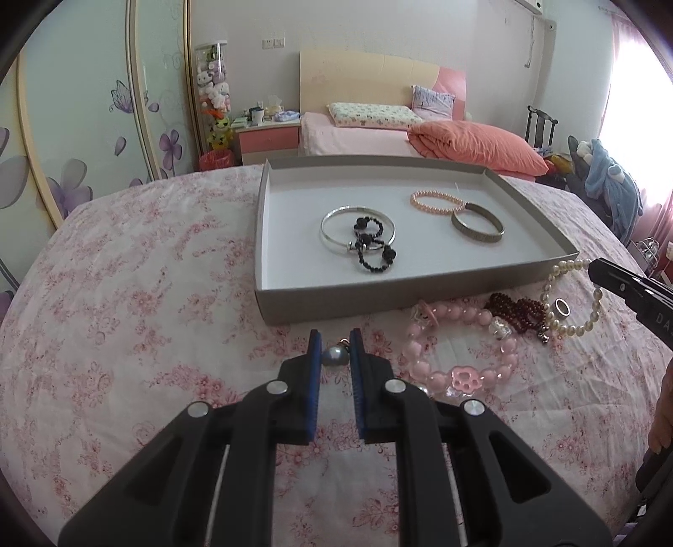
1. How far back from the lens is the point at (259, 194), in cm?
About 22.4 cm.
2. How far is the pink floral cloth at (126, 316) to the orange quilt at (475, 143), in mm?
Roughly 1332 mm in a straight line.
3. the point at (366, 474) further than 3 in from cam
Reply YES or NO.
YES
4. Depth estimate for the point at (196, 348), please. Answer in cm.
The depth is 14.9 cm.
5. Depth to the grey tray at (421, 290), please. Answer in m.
The grey tray at (421, 290) sits about 0.164 m away.
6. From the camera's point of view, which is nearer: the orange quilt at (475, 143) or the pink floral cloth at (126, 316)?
Going with the pink floral cloth.
